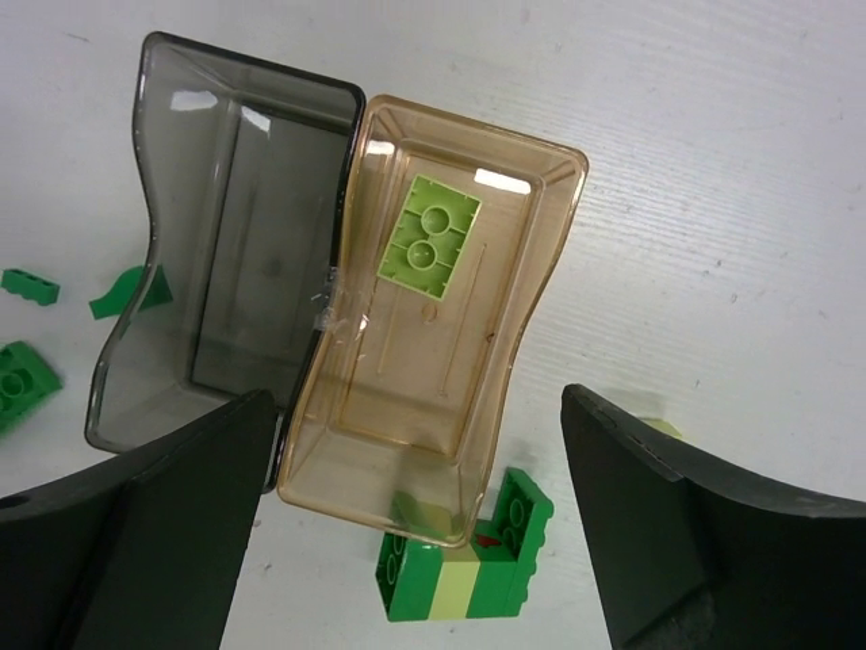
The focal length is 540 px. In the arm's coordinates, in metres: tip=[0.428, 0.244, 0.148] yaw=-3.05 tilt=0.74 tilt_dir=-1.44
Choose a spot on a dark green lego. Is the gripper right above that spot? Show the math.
Dark green lego: pixel (37, 290)
Spot straight below the gripper: (433, 336)
Offset right in the image: about -0.196 m
Offset up in the image: about 0.025 m
Image right, in the arm's axes = (cos(yaw), sin(yaw)) = (cos(-3.05), sin(-3.05)) = (-0.996, -0.091)
Image up, in the arm's axes = (-sin(yaw), cos(yaw)) = (0.091, -0.996)
Move = offset right * image right + offset up * image up = -0.196 * (-0.996, -0.091) + 0.025 * (0.091, -0.996) = (0.197, -0.007) m
New position = tip + move = (0.428, 0.244) + (0.197, -0.007) = (0.625, 0.237) m
Length of the move = sqrt(0.197^2 + (-0.007)^2) = 0.197 m
Lined up (within 0.02 m)? 0.197 >= 0.02, so no
